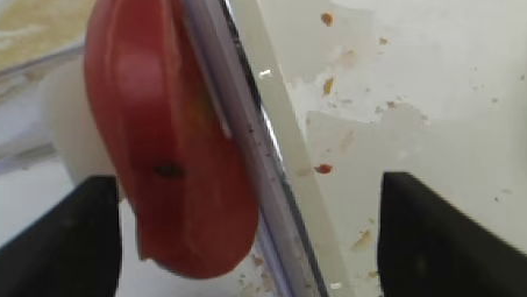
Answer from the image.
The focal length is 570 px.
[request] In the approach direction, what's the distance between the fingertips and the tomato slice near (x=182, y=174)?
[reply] 18 mm
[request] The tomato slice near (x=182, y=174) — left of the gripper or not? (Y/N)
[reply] Y
